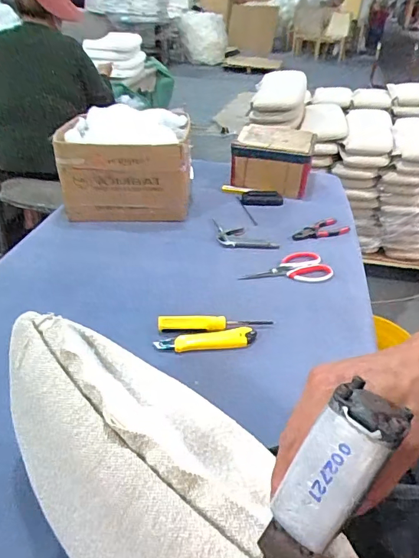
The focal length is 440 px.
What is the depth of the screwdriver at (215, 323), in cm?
74.8
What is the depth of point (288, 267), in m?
0.91
